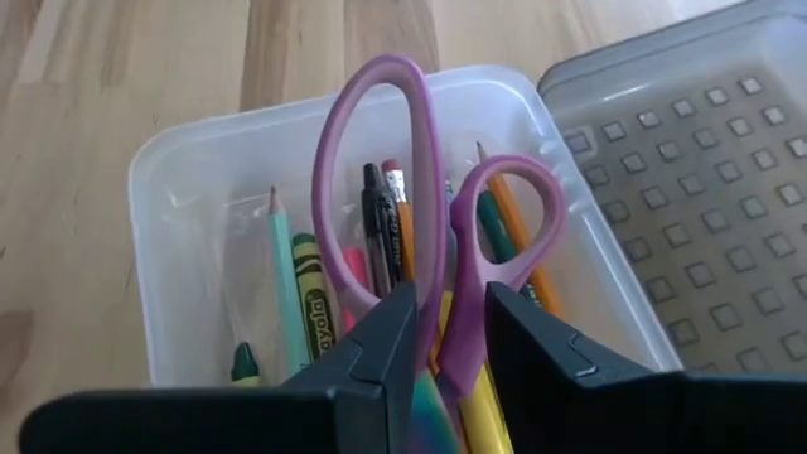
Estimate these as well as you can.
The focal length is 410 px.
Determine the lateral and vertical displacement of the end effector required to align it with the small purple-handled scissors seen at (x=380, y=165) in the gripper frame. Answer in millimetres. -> Move the gripper 22 mm to the left and 24 mm up.
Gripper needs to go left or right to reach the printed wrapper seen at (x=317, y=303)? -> Left, that's it.
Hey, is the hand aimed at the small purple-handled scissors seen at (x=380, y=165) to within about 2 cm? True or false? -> false
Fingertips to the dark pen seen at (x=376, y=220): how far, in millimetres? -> Approximately 40 mm.
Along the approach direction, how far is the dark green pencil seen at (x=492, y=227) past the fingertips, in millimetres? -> Looks like 33 mm.
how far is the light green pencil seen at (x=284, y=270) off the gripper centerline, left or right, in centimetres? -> I'd say 5.1 cm to the left.
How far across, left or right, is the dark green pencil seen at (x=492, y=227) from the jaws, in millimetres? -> Something like 17 mm to the right.
